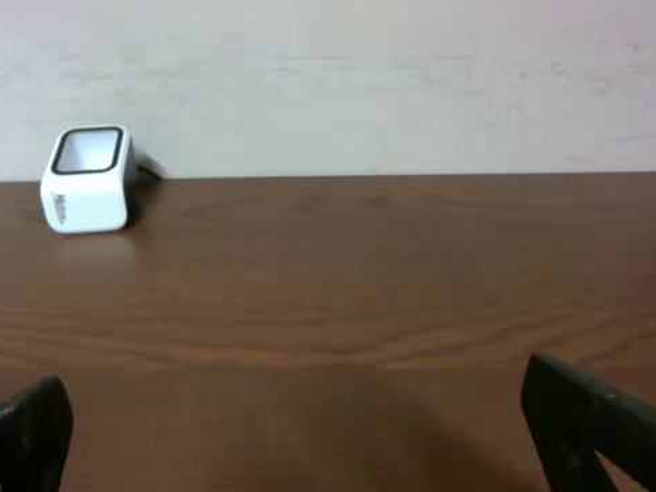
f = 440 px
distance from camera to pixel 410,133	56 centimeters
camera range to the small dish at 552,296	Not in view
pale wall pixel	399,82
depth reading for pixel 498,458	27 centimeters
